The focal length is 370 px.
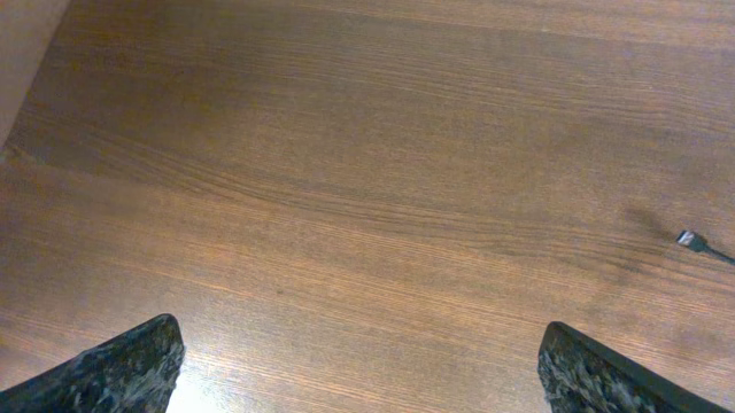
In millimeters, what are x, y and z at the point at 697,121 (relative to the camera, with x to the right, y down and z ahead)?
(357, -93, 400)

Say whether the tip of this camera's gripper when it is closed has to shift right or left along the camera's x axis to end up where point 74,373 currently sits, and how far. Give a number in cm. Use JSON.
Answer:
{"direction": "left", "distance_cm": 5.0}

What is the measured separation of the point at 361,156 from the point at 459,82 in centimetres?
14.9

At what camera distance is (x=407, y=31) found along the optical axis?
47.2cm

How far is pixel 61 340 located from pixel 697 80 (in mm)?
777

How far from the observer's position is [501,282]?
38.3 cm

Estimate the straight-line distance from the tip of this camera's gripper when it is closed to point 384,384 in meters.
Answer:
0.313

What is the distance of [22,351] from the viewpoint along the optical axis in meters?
0.426

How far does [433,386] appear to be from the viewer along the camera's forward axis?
36.6 cm

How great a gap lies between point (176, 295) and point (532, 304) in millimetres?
386

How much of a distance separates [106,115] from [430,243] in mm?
458

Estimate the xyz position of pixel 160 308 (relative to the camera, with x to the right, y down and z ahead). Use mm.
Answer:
(-236, 114, 419)

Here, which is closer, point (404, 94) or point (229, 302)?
point (229, 302)

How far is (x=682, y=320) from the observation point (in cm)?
35.4

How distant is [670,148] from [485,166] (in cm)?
19.5

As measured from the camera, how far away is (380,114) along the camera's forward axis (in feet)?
1.467

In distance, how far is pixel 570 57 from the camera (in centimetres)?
43.7

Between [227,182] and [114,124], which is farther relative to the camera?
[114,124]

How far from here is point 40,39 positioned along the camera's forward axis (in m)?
0.526

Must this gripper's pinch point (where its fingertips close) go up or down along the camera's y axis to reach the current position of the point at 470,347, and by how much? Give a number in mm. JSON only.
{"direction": "down", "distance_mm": 106}

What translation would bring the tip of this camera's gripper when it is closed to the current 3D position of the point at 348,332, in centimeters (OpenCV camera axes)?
(-2.0, 9.7, 29.4)

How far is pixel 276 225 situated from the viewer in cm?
42.8

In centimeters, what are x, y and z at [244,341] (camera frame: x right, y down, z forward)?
(-13.4, 14.4, 39.9)

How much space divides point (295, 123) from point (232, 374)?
0.293 meters
